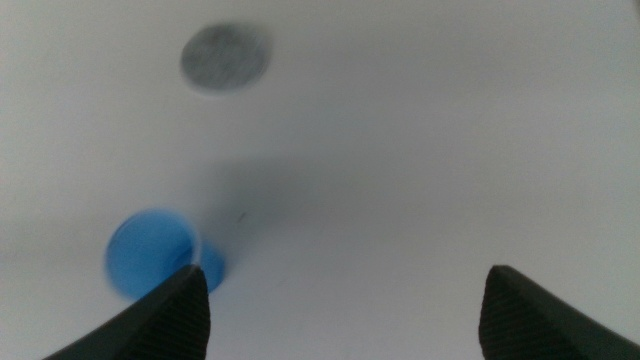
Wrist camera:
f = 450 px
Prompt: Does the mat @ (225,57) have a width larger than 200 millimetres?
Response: No.

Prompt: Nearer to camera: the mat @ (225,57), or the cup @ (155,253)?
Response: The cup.

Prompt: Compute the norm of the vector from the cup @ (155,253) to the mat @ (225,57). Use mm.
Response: 214 millimetres.

